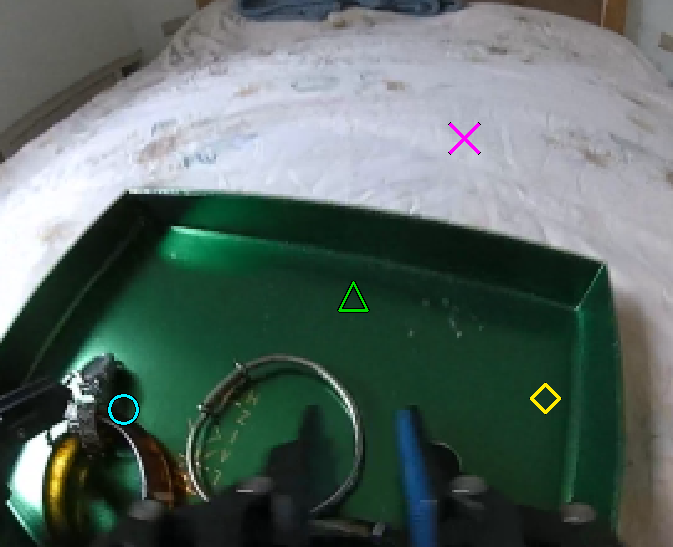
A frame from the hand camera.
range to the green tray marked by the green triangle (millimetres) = 175
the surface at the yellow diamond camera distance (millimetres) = 126
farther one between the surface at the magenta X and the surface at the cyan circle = surface at the magenta X
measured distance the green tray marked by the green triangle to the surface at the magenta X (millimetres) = 201
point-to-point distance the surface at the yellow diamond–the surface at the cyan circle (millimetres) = 191
